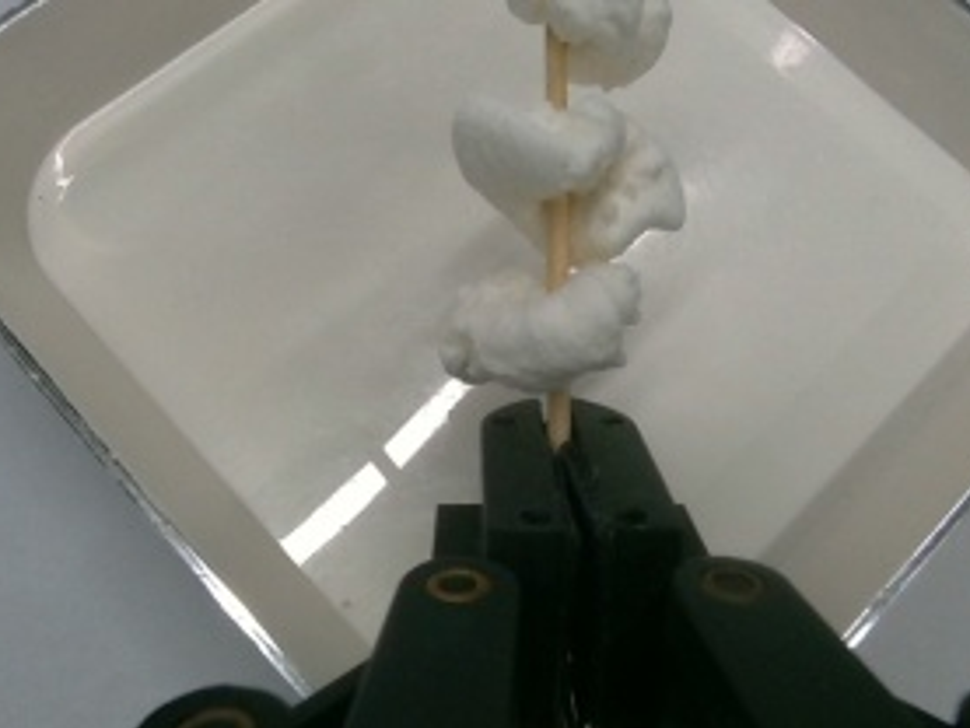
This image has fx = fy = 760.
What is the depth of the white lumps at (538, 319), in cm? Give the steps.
True size ≈ 1.4 cm
Edge pixels: (534, 278), (547, 389)
Size in pixels = √((547 - 534)² + (389 - 278)²) = 112 px
Distance from the camera = focal length · true size / size in pixels = 760 · 1.4 / 112 = 9.5 cm
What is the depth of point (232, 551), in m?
0.11
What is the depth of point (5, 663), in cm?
10.8
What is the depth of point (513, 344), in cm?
8.9
